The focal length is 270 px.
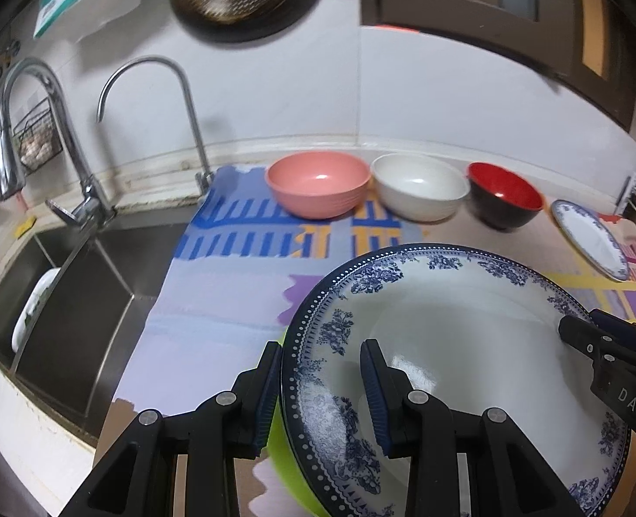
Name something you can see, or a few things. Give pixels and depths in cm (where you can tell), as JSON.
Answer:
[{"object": "red bowl", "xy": [505, 198]}, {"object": "steel sink", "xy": [63, 298]}, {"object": "lime green plate", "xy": [288, 468]}, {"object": "large blue-and-white plate", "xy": [455, 332], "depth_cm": 14.4}, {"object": "white bowl", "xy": [418, 192]}, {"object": "pink bowl", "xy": [318, 184], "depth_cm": 35.8}]

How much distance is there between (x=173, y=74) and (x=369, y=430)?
1.663ft

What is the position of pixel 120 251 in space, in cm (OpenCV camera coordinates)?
(-30.8, -1.7, 33.6)

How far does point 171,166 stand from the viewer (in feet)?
1.396

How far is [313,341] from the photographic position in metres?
0.125

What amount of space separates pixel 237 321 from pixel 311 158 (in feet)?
0.796

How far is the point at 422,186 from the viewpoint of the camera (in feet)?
1.160

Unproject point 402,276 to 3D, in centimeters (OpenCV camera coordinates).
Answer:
(5.4, 1.1, 16.4)

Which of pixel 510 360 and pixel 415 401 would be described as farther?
pixel 510 360

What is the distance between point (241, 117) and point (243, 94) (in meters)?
0.040

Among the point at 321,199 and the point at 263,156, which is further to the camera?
the point at 263,156

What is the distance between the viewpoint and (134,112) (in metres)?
0.351

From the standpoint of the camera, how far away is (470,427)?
6.0 cm

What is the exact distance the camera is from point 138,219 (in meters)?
0.397

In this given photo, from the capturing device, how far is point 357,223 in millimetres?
320

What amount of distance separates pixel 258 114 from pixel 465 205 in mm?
345

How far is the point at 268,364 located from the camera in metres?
0.098
